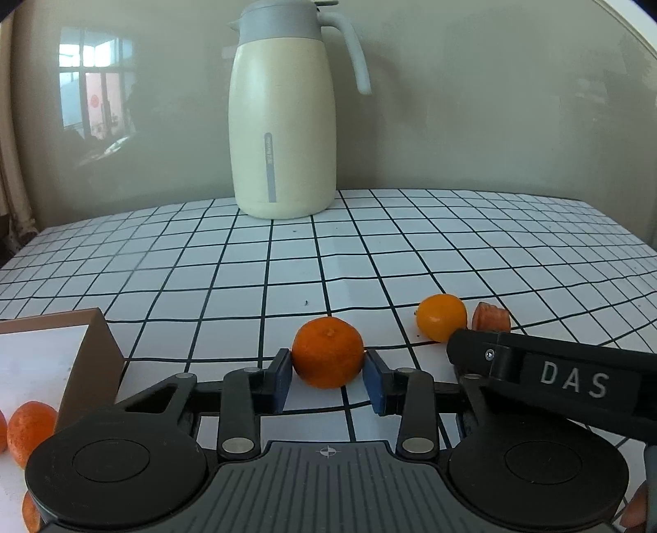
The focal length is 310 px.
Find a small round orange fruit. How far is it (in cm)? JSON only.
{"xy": [327, 347], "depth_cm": 13.6}
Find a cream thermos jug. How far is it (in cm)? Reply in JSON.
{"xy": [281, 101], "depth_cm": 27.9}
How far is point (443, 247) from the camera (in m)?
0.299
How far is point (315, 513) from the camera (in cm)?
4.2
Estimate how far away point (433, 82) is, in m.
0.389
